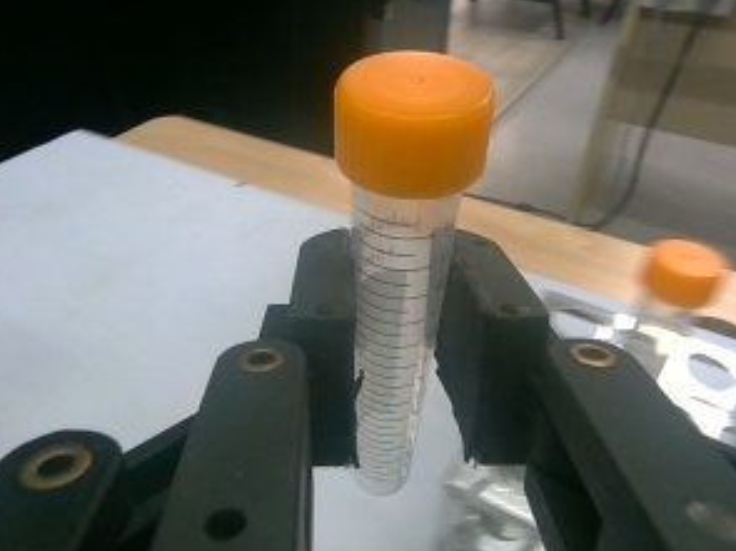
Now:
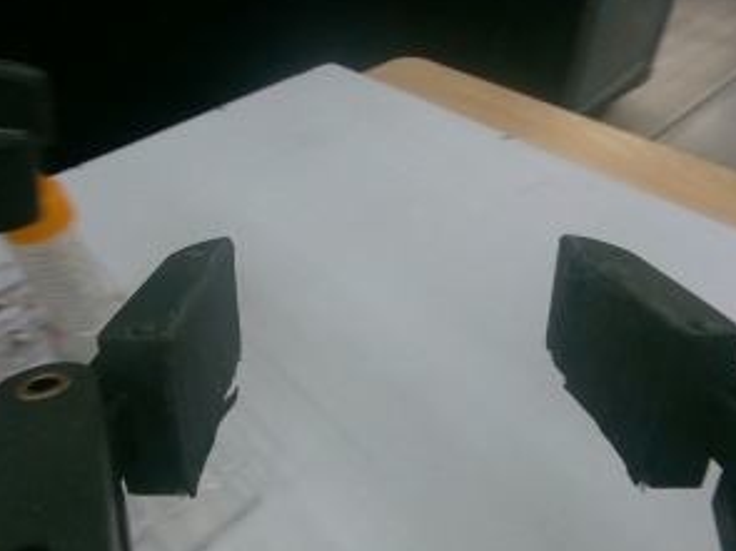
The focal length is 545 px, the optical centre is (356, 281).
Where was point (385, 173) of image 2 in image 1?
[119, 234]
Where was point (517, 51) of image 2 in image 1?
[314, 96]
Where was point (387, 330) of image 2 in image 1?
[101, 388]
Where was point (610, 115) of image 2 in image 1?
hidden
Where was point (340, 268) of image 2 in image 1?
[60, 335]
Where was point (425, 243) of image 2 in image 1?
[150, 296]
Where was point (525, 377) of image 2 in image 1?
hidden
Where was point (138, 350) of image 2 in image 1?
on the gripper
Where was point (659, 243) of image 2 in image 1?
hidden
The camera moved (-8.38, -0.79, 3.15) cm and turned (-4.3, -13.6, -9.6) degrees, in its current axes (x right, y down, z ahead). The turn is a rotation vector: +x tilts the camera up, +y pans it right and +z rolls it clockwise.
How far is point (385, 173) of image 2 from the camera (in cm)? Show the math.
Match in image 1: (119, 234)
Lens distortion: small
With the camera's turn undone = (119, 234) rotated by (4.3, 13.6, 9.6) degrees = (272, 171)
Parallax in x = 272 - 385 = -113 px
Pixels from centre = 272 - 356 = -84 px
Depth = (focal length × move right - pixels from centre × move ahead) / parallax = (545 × (-8.38) - (-84) × 3.15) / (-113) = (-4567.1 - (-264.6)) / (-113) = -4302.5 / (-113) = 38.1 cm
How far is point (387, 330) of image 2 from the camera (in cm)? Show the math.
Match in image 1: (101, 388)
Lens distortion: small
With the camera's turn undone = (101, 388) rotated by (4.3, 13.6, 9.6) degrees = (237, 310)
Parallax in x = 237 - 387 = -150 px
Pixels from centre = 237 - 356 = -119 px
Depth = (focal length × move right - pixels from centre × move ahead) / parallax = (545 × (-8.38) - (-119) × 3.15) / (-150) = (-4567.1 - (-374.85)) / (-150) = -4192.25 / (-150) = 27.9 cm
